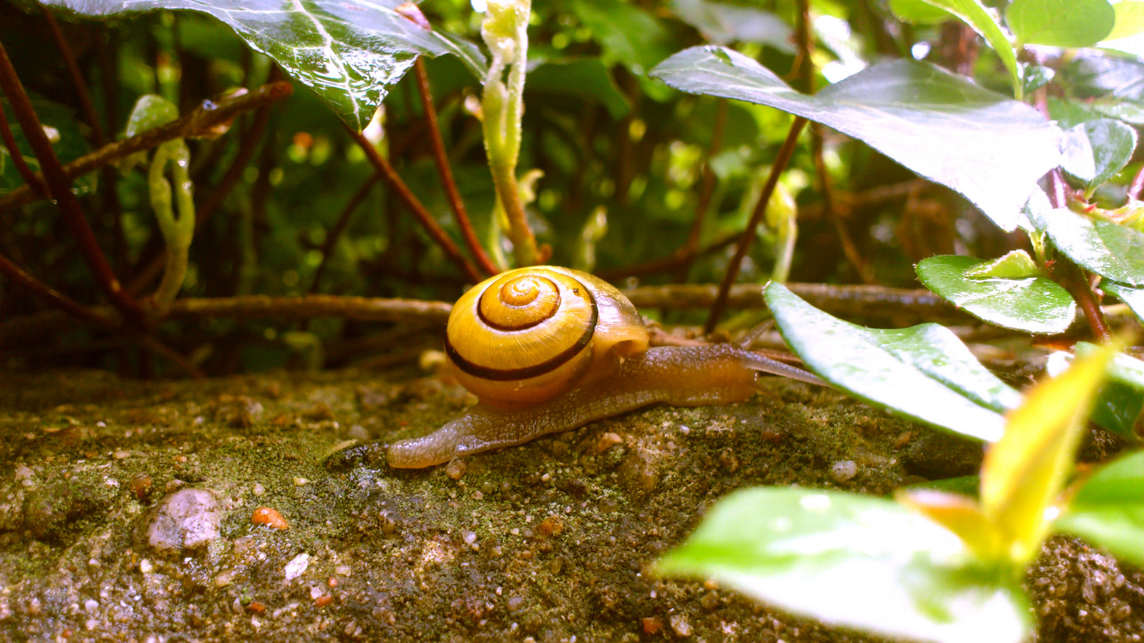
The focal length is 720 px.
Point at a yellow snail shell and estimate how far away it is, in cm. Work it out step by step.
Location: (539, 333)
Edges: (445, 349), (642, 320)
Size in pixels = sqrt((642 - 445)^2 + (349 - 320)^2) = 199 px
Real size: about 2.1 cm
Depth = focal length * real size / size in pixels = 720 * 2.1 / 199 = 7.6 cm
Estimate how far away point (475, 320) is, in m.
0.074
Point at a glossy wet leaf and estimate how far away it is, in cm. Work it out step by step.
Location: (902, 121)
Edges: (672, 56), (1054, 166)
Size in pixels = sqrt((1054 - 672)^2 + (166 - 56)^2) = 398 px
Real size: about 3.5 cm
Depth = focal length * real size / size in pixels = 720 * 3.5 / 398 = 6.3 cm
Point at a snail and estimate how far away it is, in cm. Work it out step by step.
Location: (565, 363)
Edges: (390, 445), (819, 380)
Size in pixels = sqrt((819 - 390)^2 + (445 - 380)^2) = 434 px
Real size: about 4.5 cm
Depth = focal length * real size / size in pixels = 720 * 4.5 / 434 = 7.5 cm
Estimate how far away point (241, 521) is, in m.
0.060
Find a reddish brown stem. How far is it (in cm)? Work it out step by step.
Location: (755, 221)
Edges: (707, 331), (801, 118)
Size in pixels = sqrt((801 - 707)^2 + (331 - 118)^2) = 233 px
Real size: about 2.7 cm
Depth = focal length * real size / size in pixels = 720 * 2.7 / 233 = 8.3 cm
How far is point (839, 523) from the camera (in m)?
0.036
